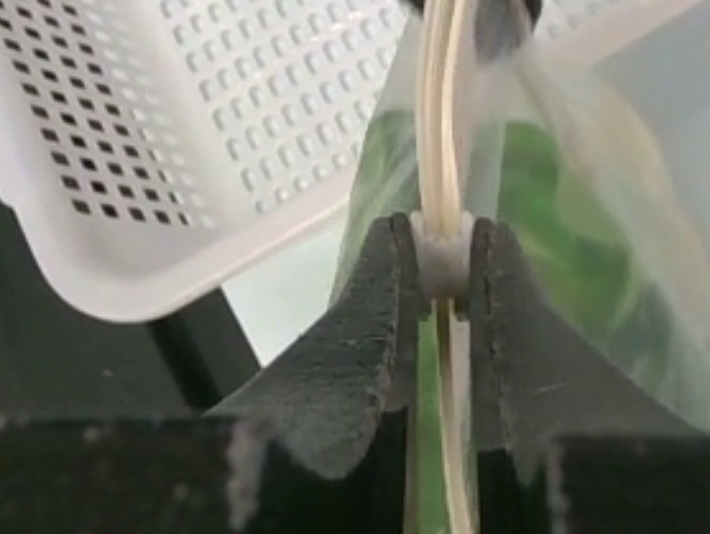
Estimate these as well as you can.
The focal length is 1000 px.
### quick check: the spot at (44, 159) or the spot at (149, 21) closer to cam?
The spot at (44, 159), I think.

### I'd like to know the distance between the spot at (703, 192) and the spot at (75, 376). A rough figure will do.
Estimated: 278mm.

### How far into the scene is the spot at (703, 192), counting from the camera? A rough figure will do.
Roughly 395mm.

### What is the depth value of the spot at (75, 376)? A rough figure will do.
460mm from the camera.

### Can you tell if the spot at (126, 42) is more than 900mm away from the camera? (yes/no)
no

### What's the depth of the spot at (294, 297) in this frame? A rough figure will do.
449mm or so.

